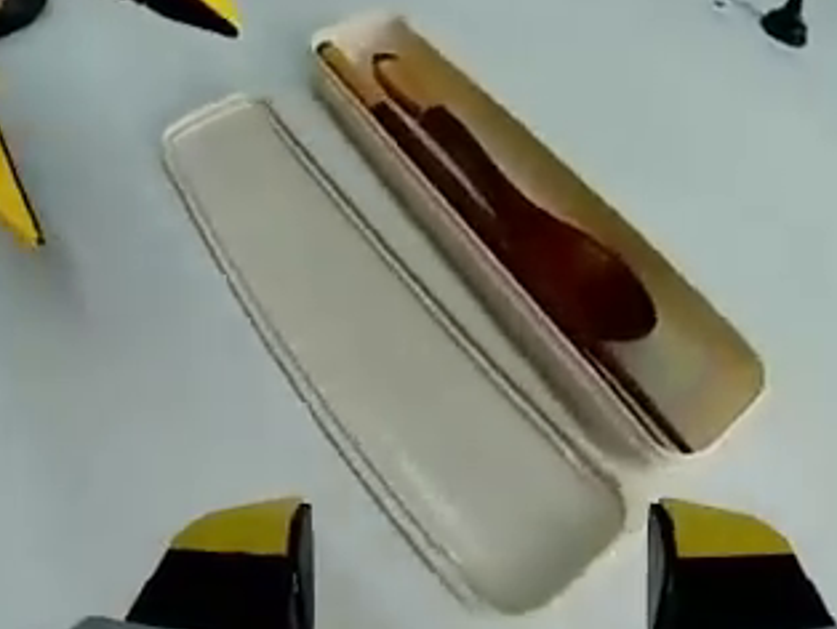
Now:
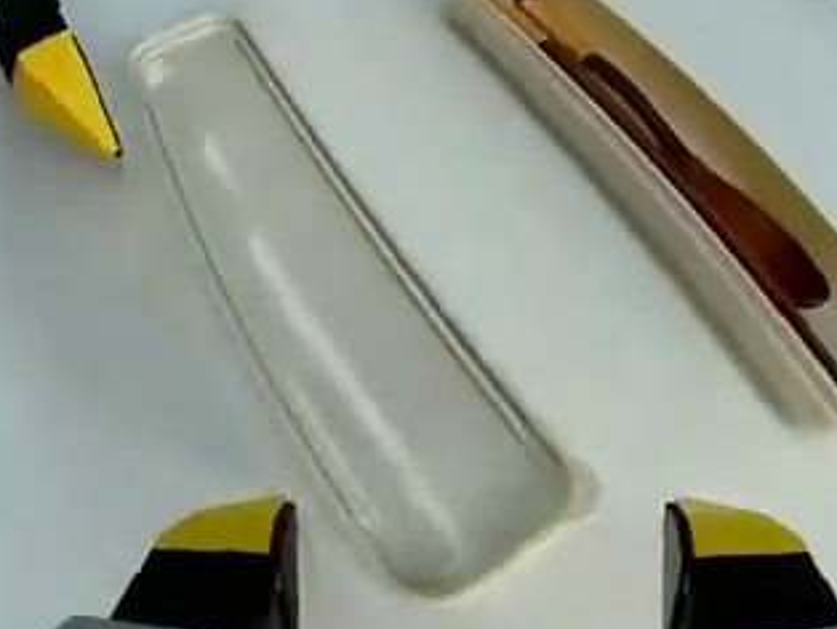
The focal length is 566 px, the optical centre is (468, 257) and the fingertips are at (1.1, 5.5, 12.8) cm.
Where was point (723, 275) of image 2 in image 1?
[528, 319]
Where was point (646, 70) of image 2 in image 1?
[483, 119]
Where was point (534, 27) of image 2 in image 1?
[379, 92]
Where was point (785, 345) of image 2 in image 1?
[591, 385]
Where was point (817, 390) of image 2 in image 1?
[627, 429]
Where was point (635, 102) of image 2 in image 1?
[469, 152]
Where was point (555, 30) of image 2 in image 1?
[403, 90]
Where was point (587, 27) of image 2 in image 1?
[436, 82]
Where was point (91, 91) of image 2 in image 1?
[12, 183]
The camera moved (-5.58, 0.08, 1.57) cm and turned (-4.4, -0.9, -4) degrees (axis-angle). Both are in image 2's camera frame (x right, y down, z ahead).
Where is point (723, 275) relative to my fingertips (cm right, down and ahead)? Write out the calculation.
Same point in image 1: (528, 319)
Lens distortion: too large to triangulate
Depth ≈ 15.8 cm
Right of the camera ≈ 7.7 cm
Down from the camera ≈ 0.5 cm
From the fingertips = (right, down, depth) - fingertips = (7.7, 0.5, 15.8) - (1.1, 5.5, 12.8) = (6.6, -5.0, 3.0) cm
Between the fingers? no
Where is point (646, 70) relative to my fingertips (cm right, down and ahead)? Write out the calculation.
Same point in image 1: (483, 119)
Lens distortion: too large to triangulate
Depth ≈ 20.7 cm
Right of the camera ≈ 7.0 cm
Down from the camera ≈ -7.4 cm
From the fingertips = (right, down, depth) - fingertips = (7.0, -7.4, 20.7) - (1.1, 5.5, 12.8) = (5.9, -12.9, 7.9) cm
Between the fingers? no
